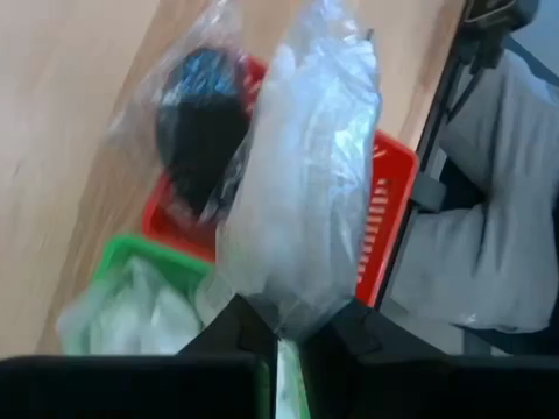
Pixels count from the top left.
What's farther from the viewpoint: the green tray at pixel (176, 267) or the spot at (255, 333)? Use a full sentence. Of the green tray at pixel (176, 267) and the spot at (255, 333), the one farther from the camera is the green tray at pixel (176, 267).
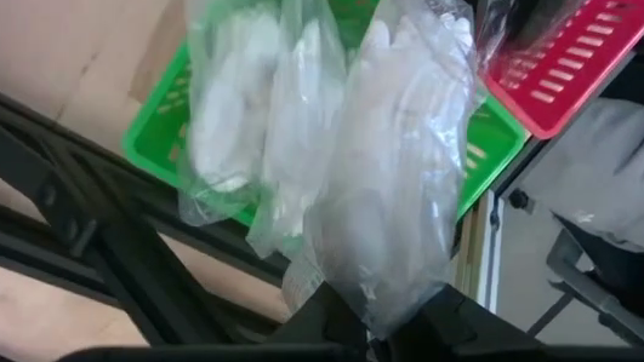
What's farther from the viewpoint: the spot at (103, 212) or the spot at (397, 262)? Use a full sentence. Of the spot at (103, 212) and the spot at (397, 262), the one farther from the camera is the spot at (103, 212).
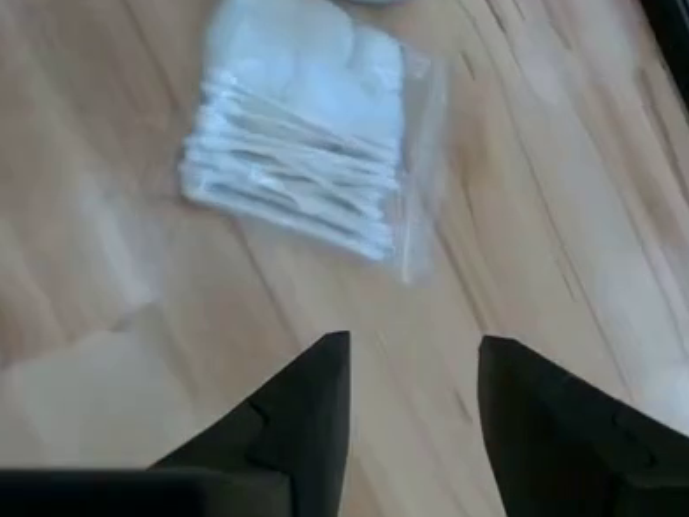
What's farther from the viewpoint: the packet at pixel (310, 132) or the spot at (630, 507)? Use a full sentence. Of the packet at pixel (310, 132) and the spot at (630, 507), the one farther from the camera is the packet at pixel (310, 132).
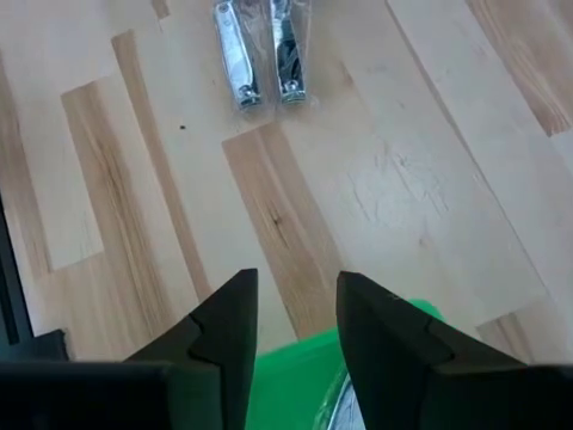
What's farther from the viewpoint: the green tray at pixel (290, 382) or the spot at (457, 74)? Use a full sentence. Of the green tray at pixel (290, 382) and the spot at (457, 74), the one farther from the camera is the spot at (457, 74).
